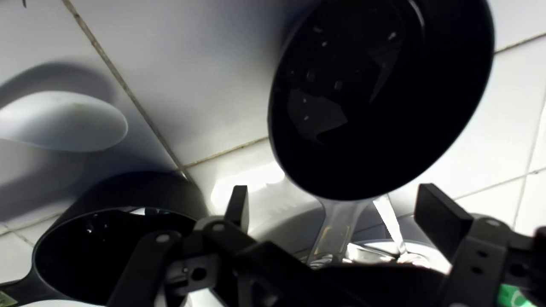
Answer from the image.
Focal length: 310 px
**Who's farther from the camera here, point (207, 159) or the white spoon at (68, 121)?**
point (207, 159)

**What's the camera's distance to point (370, 32)? Use inches. Just the number.**
6.0

**Q: distance between the white spoon at (68, 121) and point (288, 57)? Use inches. Just the number.**
4.3

**Work out which of point (231, 128) and point (244, 45) is closer to the camera.**
point (244, 45)

**Give the depth of point (227, 93) relative to the camera. Use inches. Just the number.**
6.4

**What is the true 3D distance from point (244, 45) to point (227, 93)? Use inches. Just the number.**
1.0

